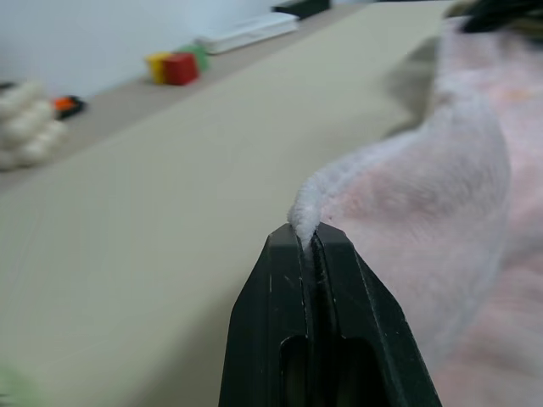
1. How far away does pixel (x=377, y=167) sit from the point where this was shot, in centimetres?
about 10.9 cm
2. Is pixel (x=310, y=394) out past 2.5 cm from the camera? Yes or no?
yes
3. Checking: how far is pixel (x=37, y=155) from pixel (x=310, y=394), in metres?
about 0.444 m
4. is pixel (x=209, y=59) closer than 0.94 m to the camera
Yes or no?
yes
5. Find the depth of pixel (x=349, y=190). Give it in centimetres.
about 10.3 cm
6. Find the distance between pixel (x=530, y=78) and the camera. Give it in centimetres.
about 27.1 cm
